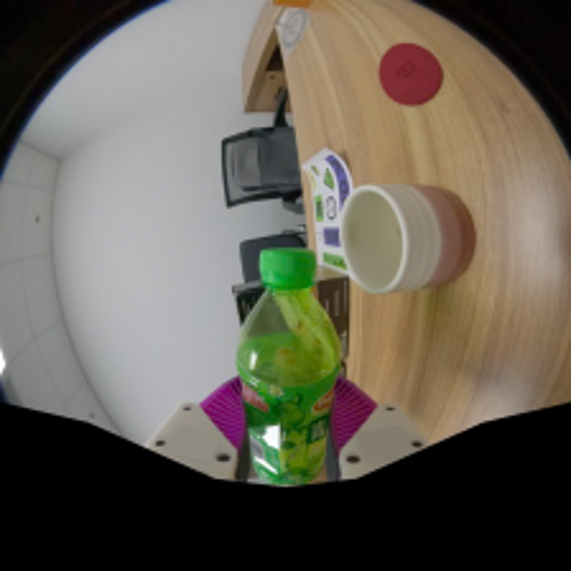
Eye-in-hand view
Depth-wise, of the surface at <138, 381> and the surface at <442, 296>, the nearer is the surface at <442, 296>.
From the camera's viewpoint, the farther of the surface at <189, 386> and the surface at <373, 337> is the surface at <189, 386>.
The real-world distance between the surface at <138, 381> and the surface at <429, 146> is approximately 2137 mm.
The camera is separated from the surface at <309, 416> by 98 mm.
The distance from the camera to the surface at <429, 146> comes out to 132 mm.
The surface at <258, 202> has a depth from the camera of 1468 mm.
